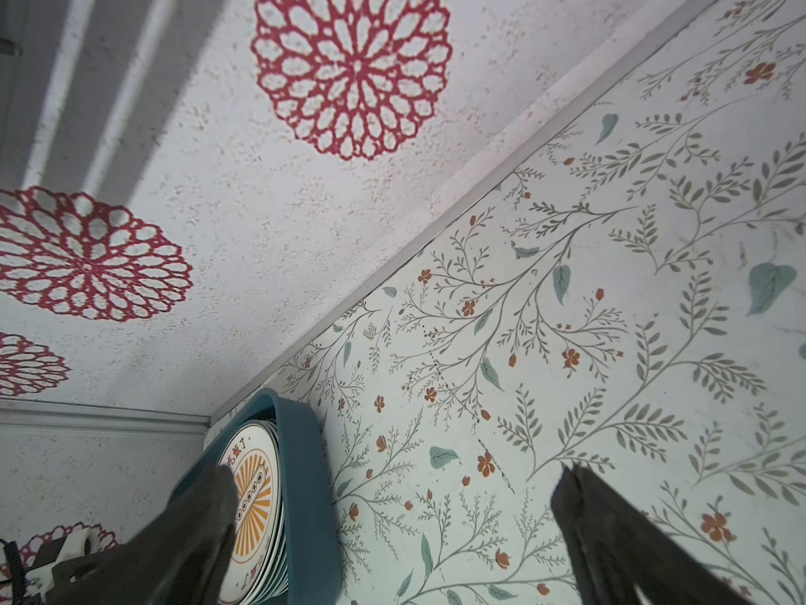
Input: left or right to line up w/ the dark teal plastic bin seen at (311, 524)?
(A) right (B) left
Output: (B) left
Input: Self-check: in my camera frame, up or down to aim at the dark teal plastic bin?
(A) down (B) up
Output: (A) down
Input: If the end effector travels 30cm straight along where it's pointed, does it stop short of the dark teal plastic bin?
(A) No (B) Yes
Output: (A) No
